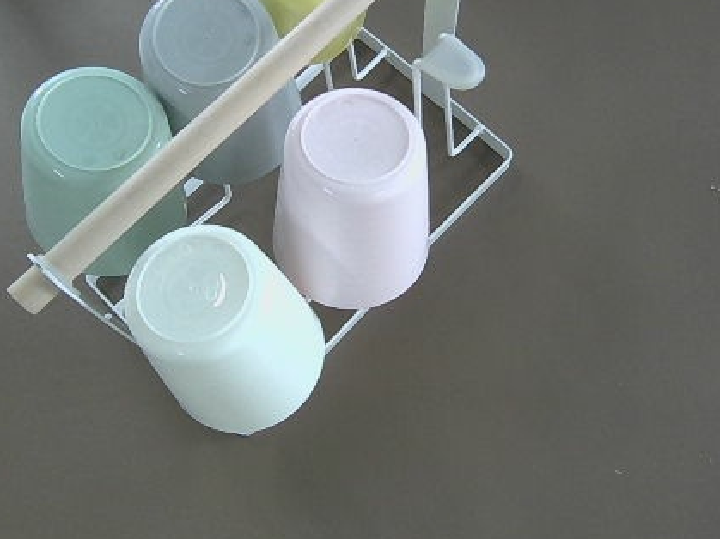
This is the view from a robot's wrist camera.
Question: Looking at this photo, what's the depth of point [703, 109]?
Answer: 49.3cm.

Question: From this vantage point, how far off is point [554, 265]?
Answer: 46.8cm.

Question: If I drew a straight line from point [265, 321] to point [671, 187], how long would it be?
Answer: 29.2cm.

